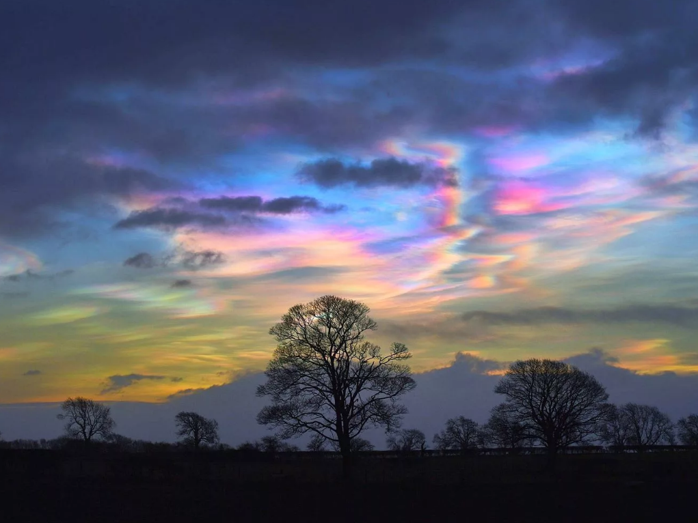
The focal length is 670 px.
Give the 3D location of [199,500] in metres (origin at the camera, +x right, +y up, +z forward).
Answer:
(-9.16, -14.77, 41.32)

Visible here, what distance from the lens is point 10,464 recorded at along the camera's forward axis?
52273 millimetres

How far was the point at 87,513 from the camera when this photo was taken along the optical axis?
1467 inches

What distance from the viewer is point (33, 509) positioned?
3777 centimetres

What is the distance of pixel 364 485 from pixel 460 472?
40.3 feet

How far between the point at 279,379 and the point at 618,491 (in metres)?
24.5

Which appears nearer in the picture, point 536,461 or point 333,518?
point 333,518

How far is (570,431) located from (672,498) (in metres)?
36.6

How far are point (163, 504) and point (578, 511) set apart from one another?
24492mm

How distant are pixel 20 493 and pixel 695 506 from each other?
40.9 meters

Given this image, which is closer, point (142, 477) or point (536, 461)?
point (142, 477)

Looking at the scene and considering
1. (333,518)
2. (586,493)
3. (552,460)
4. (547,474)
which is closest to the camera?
(333,518)

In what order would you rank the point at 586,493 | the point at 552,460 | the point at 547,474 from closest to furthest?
the point at 586,493 < the point at 547,474 < the point at 552,460

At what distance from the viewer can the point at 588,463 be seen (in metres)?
67.5

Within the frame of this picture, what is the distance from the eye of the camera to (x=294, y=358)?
49.3 meters

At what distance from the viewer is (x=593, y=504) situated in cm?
4040

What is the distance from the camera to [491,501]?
41.6 m

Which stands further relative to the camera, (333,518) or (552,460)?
(552,460)

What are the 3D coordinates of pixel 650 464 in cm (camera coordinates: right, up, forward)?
(2768, -1873, 6091)

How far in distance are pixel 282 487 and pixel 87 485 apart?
1288 cm

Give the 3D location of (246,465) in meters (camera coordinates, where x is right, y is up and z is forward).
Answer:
(-9.53, -19.03, 62.39)

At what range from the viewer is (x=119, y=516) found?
36731mm

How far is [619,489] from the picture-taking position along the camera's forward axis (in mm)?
45268
